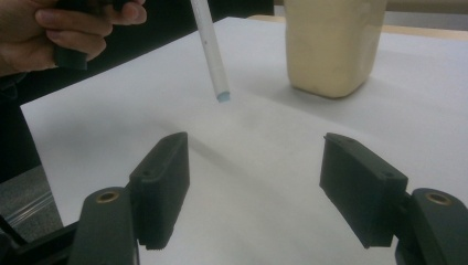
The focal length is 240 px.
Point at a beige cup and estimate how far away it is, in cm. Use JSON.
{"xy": [333, 27], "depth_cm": 22.3}
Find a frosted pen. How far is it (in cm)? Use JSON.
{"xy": [210, 55], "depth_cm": 19.2}
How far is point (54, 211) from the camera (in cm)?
113.9
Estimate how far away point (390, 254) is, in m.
0.142
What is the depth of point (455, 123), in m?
0.219
